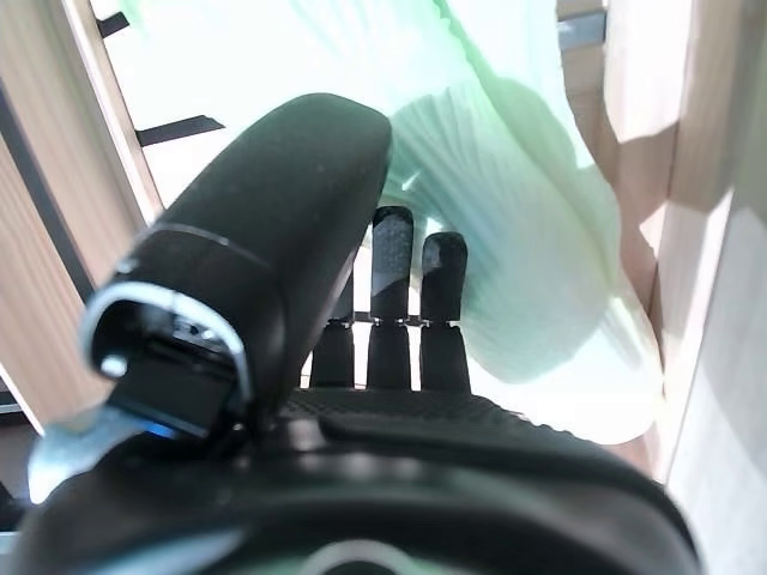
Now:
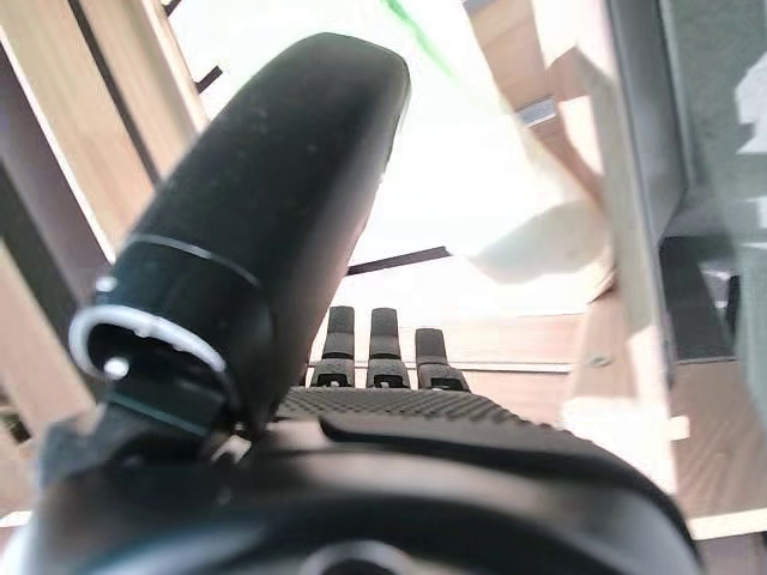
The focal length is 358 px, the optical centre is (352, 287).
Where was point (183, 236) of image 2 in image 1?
on the gripper
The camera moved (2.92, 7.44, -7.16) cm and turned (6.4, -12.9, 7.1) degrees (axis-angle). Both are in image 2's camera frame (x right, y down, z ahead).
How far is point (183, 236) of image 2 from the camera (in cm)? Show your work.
Same point in image 1: it moves with the camera, so can't triangulate
Depth by eye: about 5.4 cm
